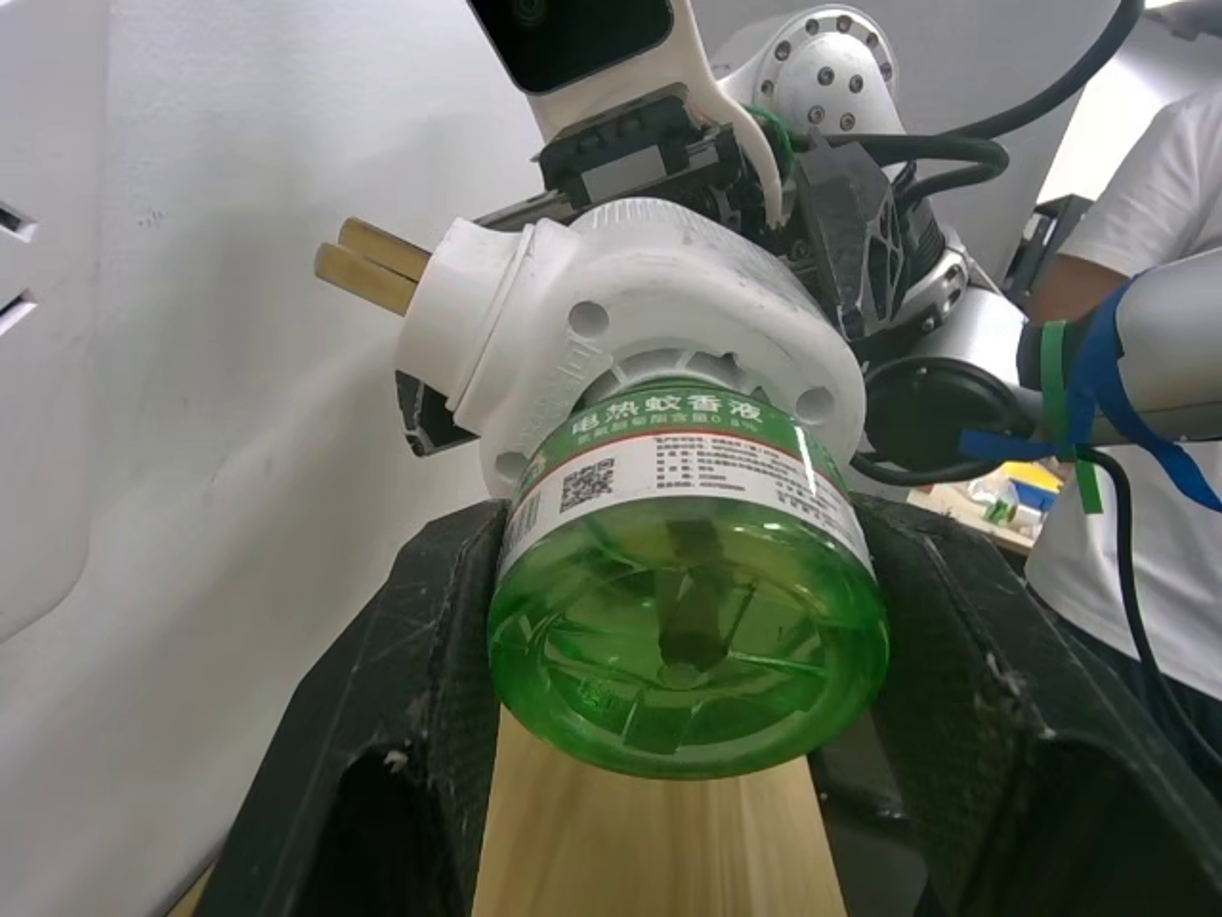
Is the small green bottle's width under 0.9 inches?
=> no
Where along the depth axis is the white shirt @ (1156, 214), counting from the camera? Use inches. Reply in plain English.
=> I'd say 34.4 inches.
